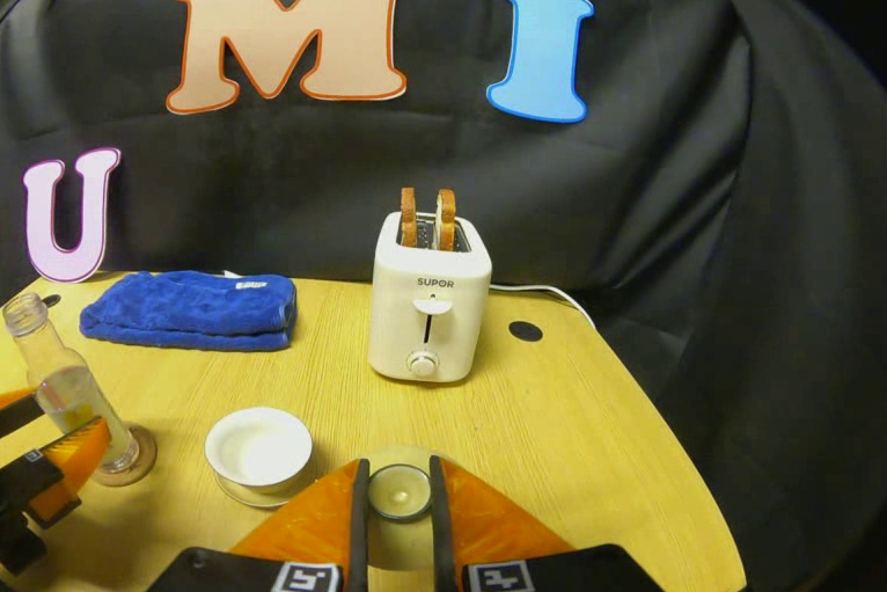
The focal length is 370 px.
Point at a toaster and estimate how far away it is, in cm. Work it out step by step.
Location: (432, 282)
Edges: (372, 293), (484, 303)
Span in the image = sqrt((484 - 372)**2 + (303 - 293)**2) = 112 px
Real span ~ 11.7 cm
Distance from the camera = focal length * real span / span in the image = 370 * 11.7 / 112 = 38.7 cm
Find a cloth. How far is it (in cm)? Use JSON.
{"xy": [191, 311], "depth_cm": 47.4}
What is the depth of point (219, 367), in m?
0.424
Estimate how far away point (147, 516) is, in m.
0.218
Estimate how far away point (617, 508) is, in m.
0.264
